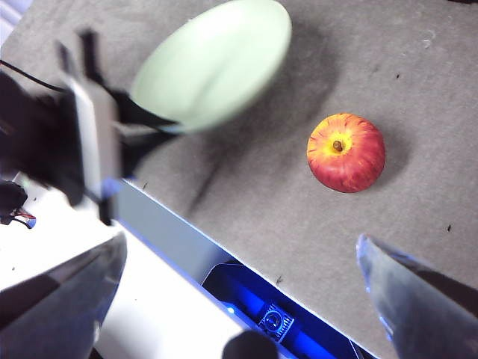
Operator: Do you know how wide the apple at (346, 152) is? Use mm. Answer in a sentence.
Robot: A grasp on the apple at (346, 152) requires a jaw opening of about 66mm.
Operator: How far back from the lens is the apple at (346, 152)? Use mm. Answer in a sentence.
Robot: The camera's distance to the apple at (346, 152) comes out to 295mm.
